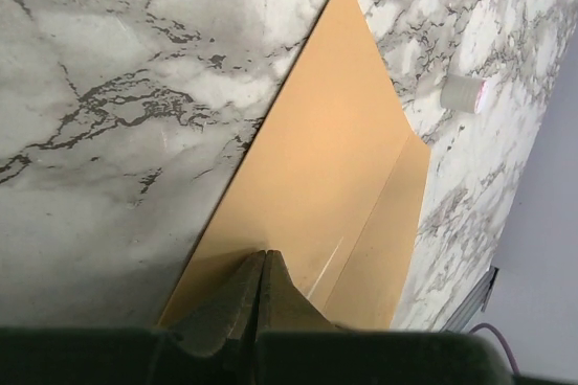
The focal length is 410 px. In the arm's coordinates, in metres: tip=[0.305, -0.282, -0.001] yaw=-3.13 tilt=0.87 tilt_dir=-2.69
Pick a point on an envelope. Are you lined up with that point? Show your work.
Envelope: pixel (326, 187)
Where the gripper would land if lowered straight down: (254, 255)
Offset right in the image ≈ 0.043 m
Offset up in the image ≈ 0.012 m
Image right, in the arm's axes = (cos(yaw), sin(yaw)) = (cos(-3.13), sin(-3.13)) = (-1.000, -0.012)
Image up, in the arm's axes = (-sin(yaw), cos(yaw)) = (0.012, -1.000)
Move = offset right × image right + offset up × image up = 0.043 × (-1.000, -0.012) + 0.012 × (0.012, -1.000) = (-0.043, -0.013) m
New position = tip + move = (0.305, -0.282) + (-0.043, -0.013) = (0.262, -0.295) m
Length of the move = √((-0.043)² + (-0.013)²) = 0.045 m
Lined up (within 0.02 m)? 0.045 ≥ 0.02, so no
